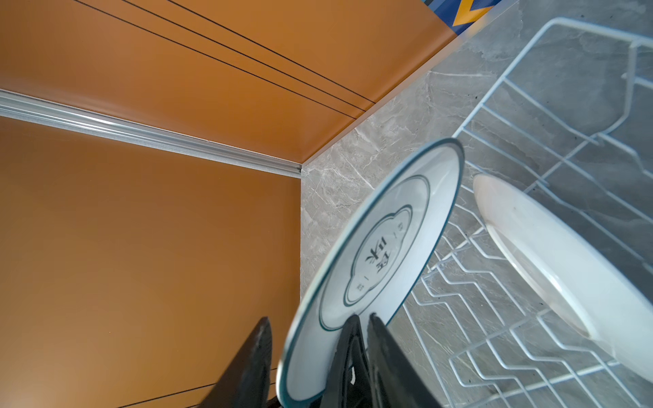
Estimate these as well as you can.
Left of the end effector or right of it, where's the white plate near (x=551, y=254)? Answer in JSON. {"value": "right"}
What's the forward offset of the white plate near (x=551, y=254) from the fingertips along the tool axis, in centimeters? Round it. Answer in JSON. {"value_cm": 6}
